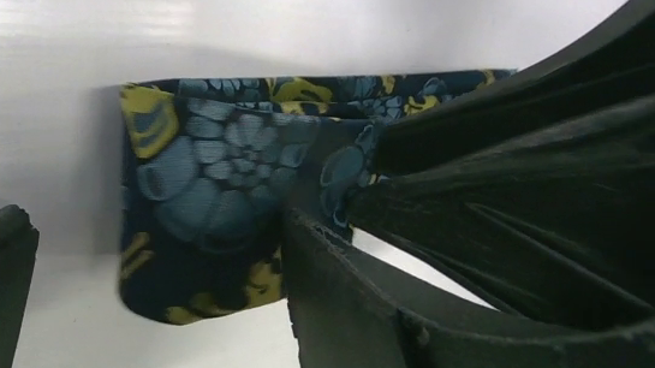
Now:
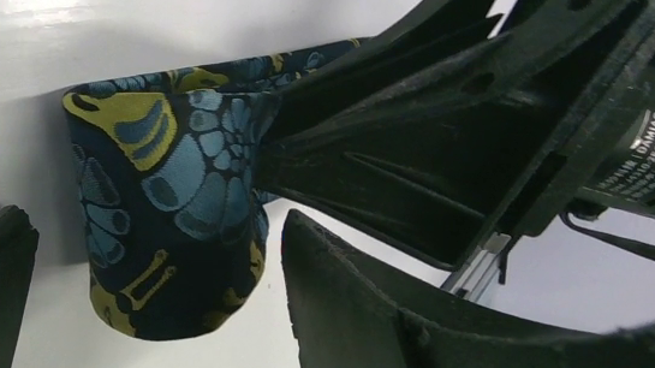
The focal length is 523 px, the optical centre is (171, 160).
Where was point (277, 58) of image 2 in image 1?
[388, 79]
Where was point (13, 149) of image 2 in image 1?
[89, 136]
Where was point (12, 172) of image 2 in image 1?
[85, 157]
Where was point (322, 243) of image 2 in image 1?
on the gripper
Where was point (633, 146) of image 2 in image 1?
out of view
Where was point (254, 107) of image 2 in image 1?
moved
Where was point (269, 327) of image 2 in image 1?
hidden
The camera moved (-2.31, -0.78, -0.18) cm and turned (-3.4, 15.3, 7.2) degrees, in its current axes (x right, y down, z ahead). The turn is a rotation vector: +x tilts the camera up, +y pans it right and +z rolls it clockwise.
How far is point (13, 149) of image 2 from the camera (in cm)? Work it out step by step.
Same point in image 1: (89, 136)
Lens distortion: small
Without the rotation = (89, 136) rotated by (3.4, -15.3, -7.2) degrees = (-69, 122)
Shift in x = -69 - 13 = -82 px
Pixels from centre = -69 - 171 = -240 px
Depth = (focal length * move right - pixels from centre * move ahead) / shift = (523 * (-2.31) - (-240) * (-0.18)) / (-82) = (-1208.13 - 43.2) / (-82) = -1251.33 / (-82) = 15.3 cm
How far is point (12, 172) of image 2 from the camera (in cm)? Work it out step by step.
Same point in image 1: (85, 157)
Lens distortion: small
Without the rotation = (85, 157) rotated by (3.4, -15.3, -7.2) degrees = (-70, 145)
Shift in x = -70 - 12 = -82 px
Pixels from centre = -70 - 171 = -241 px
Depth = (focal length * move right - pixels from centre * move ahead) / shift = (523 * (-2.31) - (-241) * (-0.18)) / (-82) = (-1208.13 - 43.38) / (-82) = -1251.51 / (-82) = 15.3 cm
